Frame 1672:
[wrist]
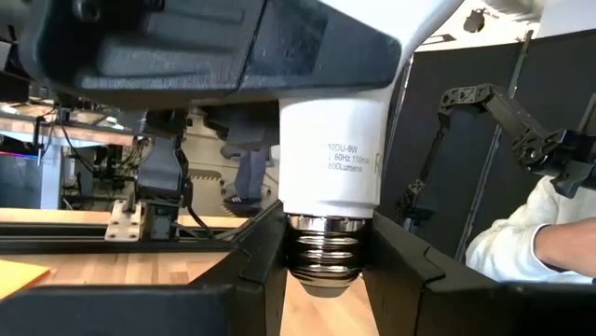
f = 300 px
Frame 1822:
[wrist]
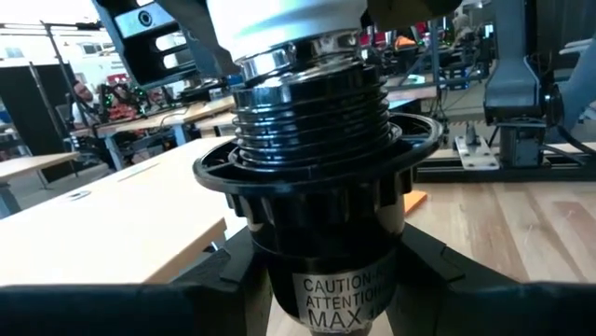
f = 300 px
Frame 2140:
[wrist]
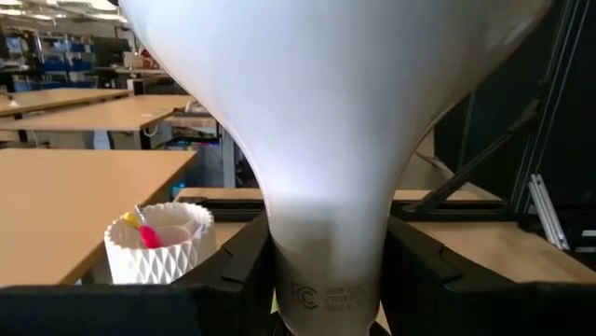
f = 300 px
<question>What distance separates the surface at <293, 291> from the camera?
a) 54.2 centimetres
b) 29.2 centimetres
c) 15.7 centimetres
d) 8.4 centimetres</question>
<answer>d</answer>
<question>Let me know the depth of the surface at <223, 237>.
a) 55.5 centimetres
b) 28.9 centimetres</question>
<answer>a</answer>
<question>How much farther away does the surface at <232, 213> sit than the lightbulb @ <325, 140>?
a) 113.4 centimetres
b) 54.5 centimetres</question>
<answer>b</answer>
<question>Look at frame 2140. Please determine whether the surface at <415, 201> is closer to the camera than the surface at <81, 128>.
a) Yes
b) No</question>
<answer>a</answer>
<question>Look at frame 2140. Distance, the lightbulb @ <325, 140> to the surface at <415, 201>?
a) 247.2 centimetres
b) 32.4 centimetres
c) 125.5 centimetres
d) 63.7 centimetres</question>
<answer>d</answer>
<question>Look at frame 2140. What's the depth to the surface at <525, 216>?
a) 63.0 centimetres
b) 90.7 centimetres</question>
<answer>a</answer>
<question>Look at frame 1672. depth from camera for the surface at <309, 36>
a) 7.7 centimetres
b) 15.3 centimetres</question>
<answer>a</answer>
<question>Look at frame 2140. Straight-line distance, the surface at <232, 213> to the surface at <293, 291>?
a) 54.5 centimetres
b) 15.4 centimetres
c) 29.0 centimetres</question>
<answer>a</answer>
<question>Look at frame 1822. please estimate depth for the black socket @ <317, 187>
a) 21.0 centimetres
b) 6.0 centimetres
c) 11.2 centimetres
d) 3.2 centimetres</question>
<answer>b</answer>
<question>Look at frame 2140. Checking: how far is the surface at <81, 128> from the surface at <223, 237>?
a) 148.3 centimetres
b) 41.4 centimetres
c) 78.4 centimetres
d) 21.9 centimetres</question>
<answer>a</answer>
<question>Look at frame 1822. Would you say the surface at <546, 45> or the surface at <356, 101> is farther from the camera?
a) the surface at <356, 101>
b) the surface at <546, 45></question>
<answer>b</answer>
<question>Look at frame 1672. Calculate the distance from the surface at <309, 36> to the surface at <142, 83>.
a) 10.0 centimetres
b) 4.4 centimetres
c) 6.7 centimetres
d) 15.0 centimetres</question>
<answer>b</answer>
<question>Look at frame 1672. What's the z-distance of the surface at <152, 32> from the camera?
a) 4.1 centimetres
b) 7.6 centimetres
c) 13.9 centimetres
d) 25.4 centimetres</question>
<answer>b</answer>
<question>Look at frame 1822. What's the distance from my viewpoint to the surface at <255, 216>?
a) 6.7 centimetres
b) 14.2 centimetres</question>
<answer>a</answer>
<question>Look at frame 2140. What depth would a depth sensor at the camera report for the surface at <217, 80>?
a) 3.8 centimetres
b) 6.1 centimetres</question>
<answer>b</answer>
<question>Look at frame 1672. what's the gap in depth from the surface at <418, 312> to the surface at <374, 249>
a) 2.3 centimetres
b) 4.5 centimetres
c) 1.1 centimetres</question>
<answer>a</answer>
